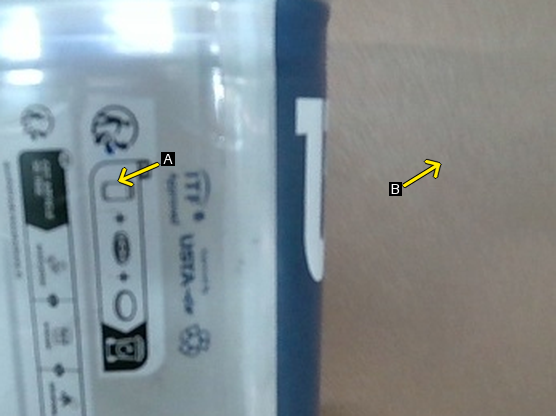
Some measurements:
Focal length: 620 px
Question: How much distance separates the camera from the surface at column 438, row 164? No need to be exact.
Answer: about 17 centimeters

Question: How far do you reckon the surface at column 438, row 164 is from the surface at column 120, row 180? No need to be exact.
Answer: about 11 centimeters

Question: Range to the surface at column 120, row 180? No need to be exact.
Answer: about 8 centimeters

